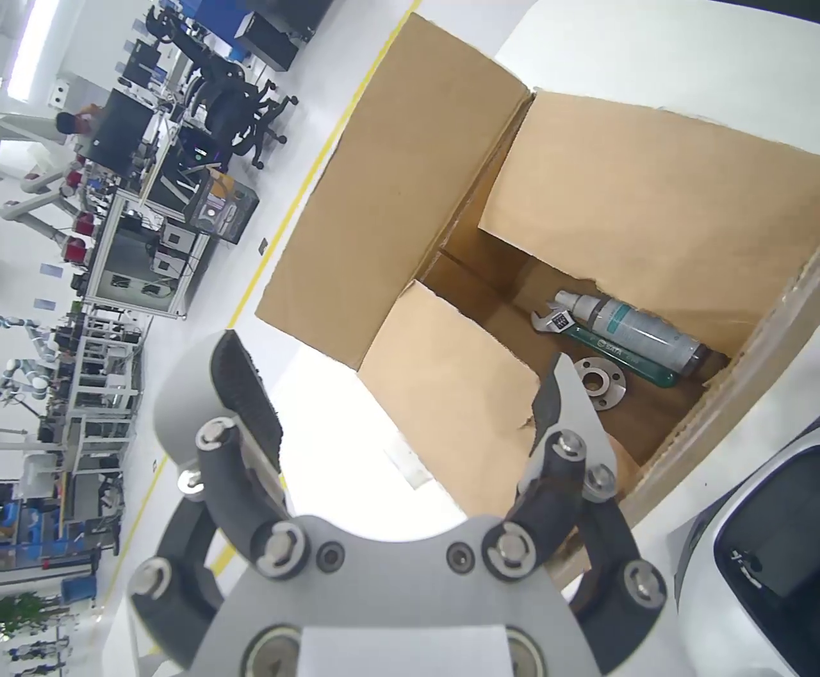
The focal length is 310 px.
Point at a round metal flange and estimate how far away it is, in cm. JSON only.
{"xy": [599, 381], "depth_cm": 31.4}
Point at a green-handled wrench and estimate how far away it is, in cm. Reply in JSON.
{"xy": [640, 368], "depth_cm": 28.7}
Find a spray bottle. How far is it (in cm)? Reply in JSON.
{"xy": [631, 329], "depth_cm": 28.5}
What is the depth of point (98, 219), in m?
2.94
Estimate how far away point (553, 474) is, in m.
0.08
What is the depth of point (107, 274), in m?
2.75
